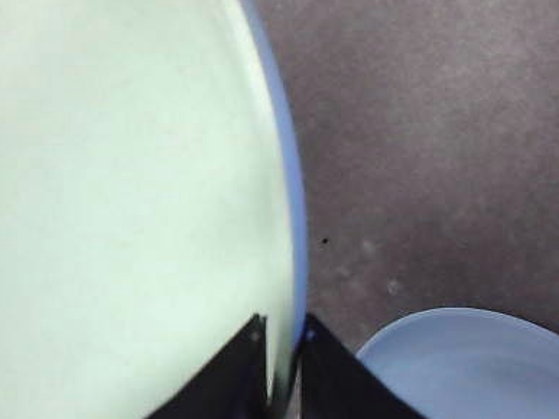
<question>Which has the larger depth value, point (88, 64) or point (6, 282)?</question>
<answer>point (6, 282)</answer>
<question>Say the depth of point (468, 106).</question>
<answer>about 305 millimeters</answer>
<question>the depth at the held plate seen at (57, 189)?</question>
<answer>about 182 millimeters</answer>
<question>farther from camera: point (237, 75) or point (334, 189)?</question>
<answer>point (334, 189)</answer>
